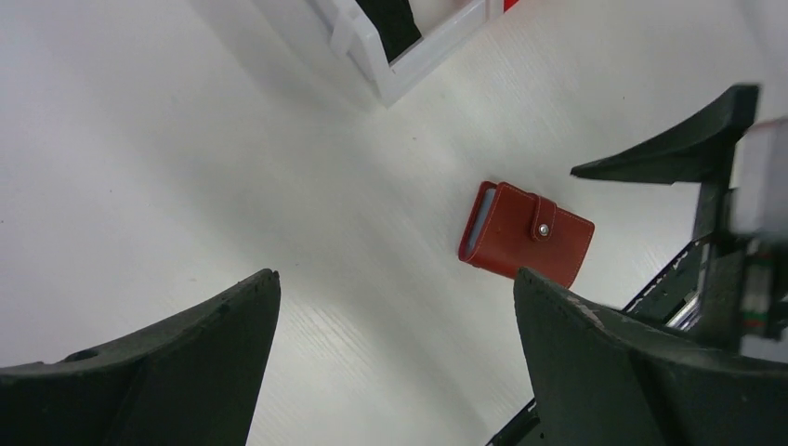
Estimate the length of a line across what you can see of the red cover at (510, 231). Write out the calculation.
True size ~ 11.0 cm
Edge pixels: (469, 217), (584, 257)
Size in the image = sqrt((584 - 469)**2 + (257 - 217)**2) = 122 px
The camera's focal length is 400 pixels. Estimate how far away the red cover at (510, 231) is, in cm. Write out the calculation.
Distance = focal length * true size / size in the image = 400 * 11.0 / 122 = 36.1 cm
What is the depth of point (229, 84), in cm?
29.2
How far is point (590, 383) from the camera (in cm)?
8.8
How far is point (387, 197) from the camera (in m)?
0.331
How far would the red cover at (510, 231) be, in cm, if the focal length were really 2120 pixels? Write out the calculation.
Distance = focal length * true size / size in the image = 2120 * 11.0 / 122 = 191.1 cm
